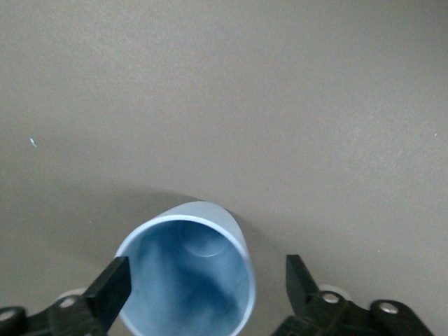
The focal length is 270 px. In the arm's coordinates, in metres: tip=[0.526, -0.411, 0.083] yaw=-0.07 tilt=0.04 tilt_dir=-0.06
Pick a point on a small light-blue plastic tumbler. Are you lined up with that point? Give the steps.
Small light-blue plastic tumbler: at (187, 276)
Spot straight below the gripper: (211, 231)
Offset right in the image ~ -0.019 m
Offset up in the image ~ -0.024 m
Image right, in the arm's axes = (cos(yaw), sin(yaw)) = (cos(-0.07), sin(-0.07)) = (0.998, -0.070)
Image up, in the arm's axes = (-sin(yaw), cos(yaw)) = (0.070, 0.998)
Move = offset right * image right + offset up * image up = -0.019 * (0.998, -0.070) + (-0.024) * (0.070, 0.998) = (-0.021, -0.023) m
Goal = tip + move = (0.526, -0.411) + (-0.021, -0.023) = (0.505, -0.434) m
Length of the move = sqrt((-0.021)**2 + (-0.023)**2) = 0.031 m
Lined up (within 0.02 m)? 0.031 >= 0.02, so no
